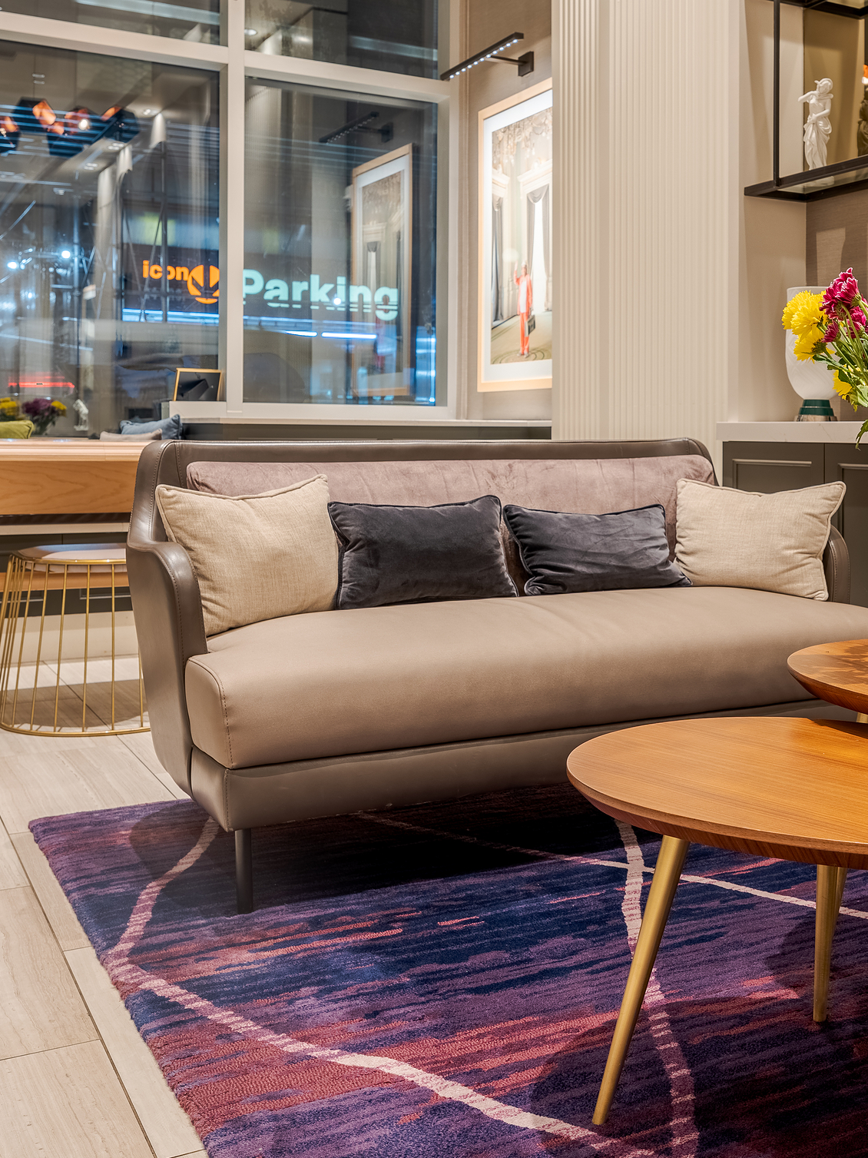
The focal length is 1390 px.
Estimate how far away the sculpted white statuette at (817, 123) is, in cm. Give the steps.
Endpoints: (817, 78), (817, 169)
Physical size ~ 28.8 cm
Apparent size = 169 - 78 = 91 px
Depth = focal length * physical size / apparent size = 1390 * 28.8 / 91 = 439.9 cm
